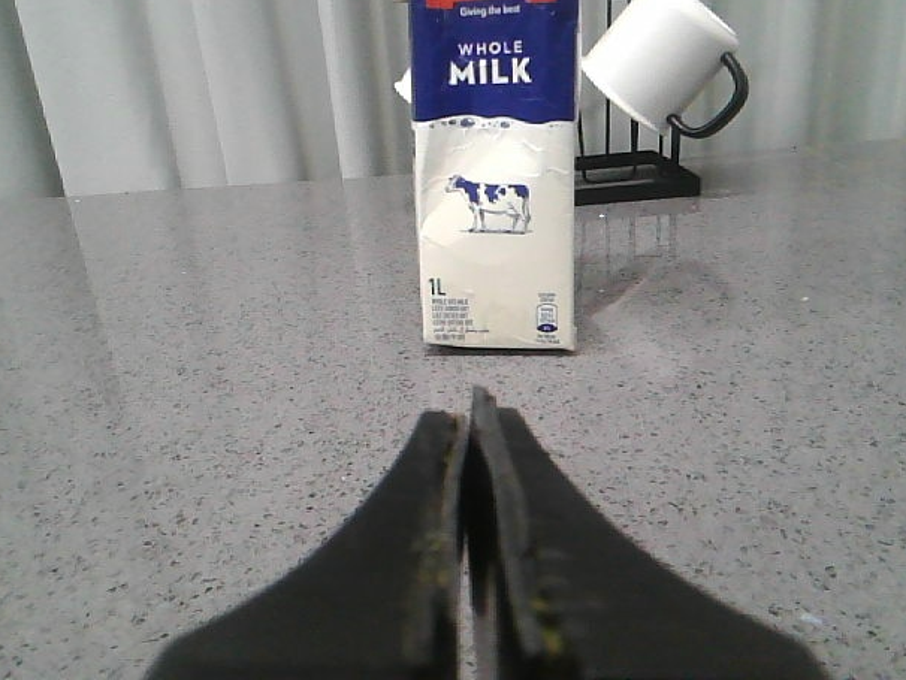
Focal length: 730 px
In the gripper's own coordinates, how far up or down is the milk carton @ (495, 159) from its approach axis? Roughly is fine.
Up 13 mm.
L/R offset to the milk carton @ (495, 159) from the tips? Roughly is fine.
Right 17 mm.
What's the camera depth reading for the milk carton @ (495, 159)?
A. 197 mm B. 119 mm C. 324 mm
C
